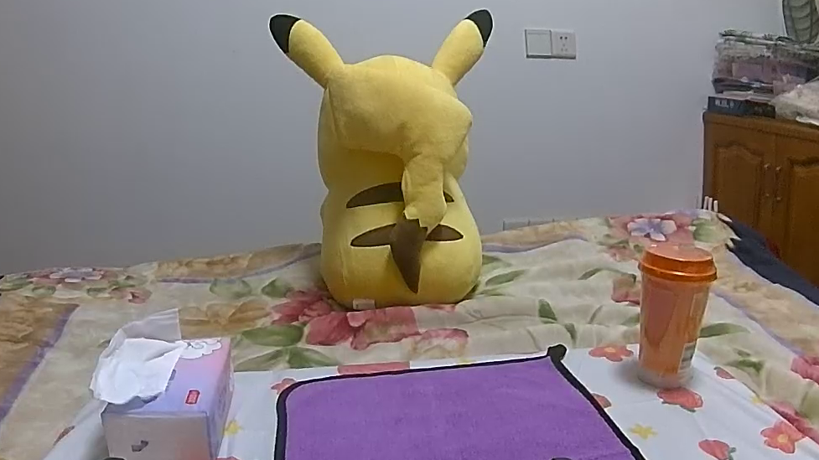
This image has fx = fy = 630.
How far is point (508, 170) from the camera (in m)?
1.88
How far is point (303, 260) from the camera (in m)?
1.09
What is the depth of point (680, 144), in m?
1.87
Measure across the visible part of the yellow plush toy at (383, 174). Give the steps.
Physical size ≈ 35.5 cm
Edge pixels: (381, 56), (387, 305)
Size in pixels = √((387 − 381)² + (305 − 56)²) = 249 px
